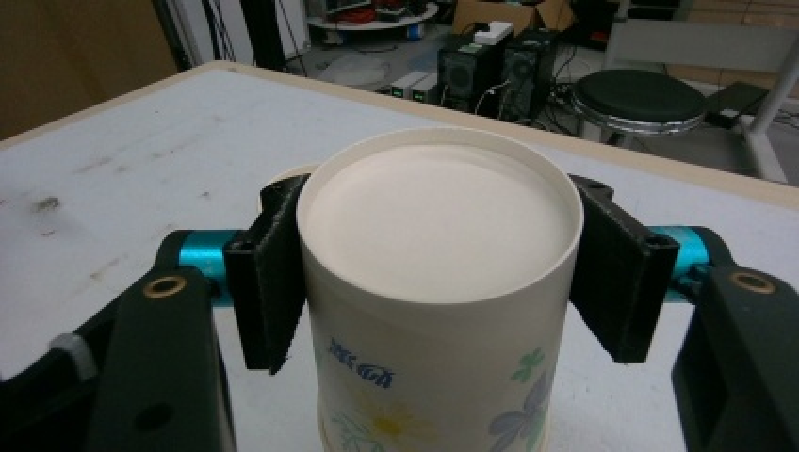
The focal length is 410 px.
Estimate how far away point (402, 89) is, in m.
1.879
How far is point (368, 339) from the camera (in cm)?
7.8
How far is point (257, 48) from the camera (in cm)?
144.3
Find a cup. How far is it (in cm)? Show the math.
Location: (440, 211)
Opposite edges: (308, 290), (568, 290)
Span in the image = 568 - 308 = 260 px
Real span ≈ 5.3 cm
Depth = focal length * real span / span in the image = 410 * 5.3 / 260 = 8.4 cm
